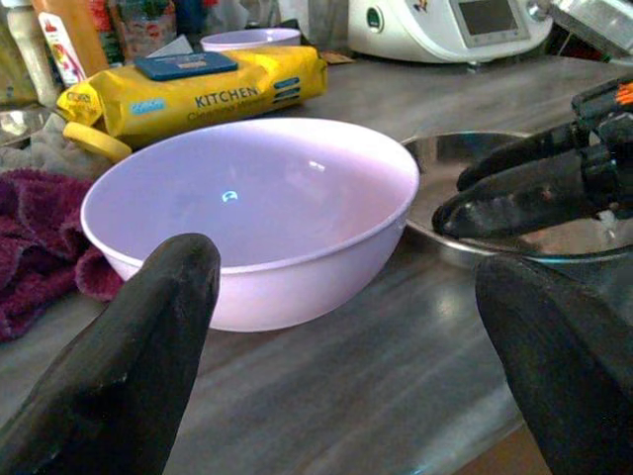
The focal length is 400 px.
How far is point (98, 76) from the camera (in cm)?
33.4
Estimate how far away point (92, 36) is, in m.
0.426
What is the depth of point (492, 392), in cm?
14.8
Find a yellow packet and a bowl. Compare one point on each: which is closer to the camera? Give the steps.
Yellow packet: pixel (141, 111), depth ≈ 33.0 cm
Bowl: pixel (300, 200), depth ≈ 22.7 cm
Compare the depths: 22.7 < 33.0
Closer to the camera: bowl
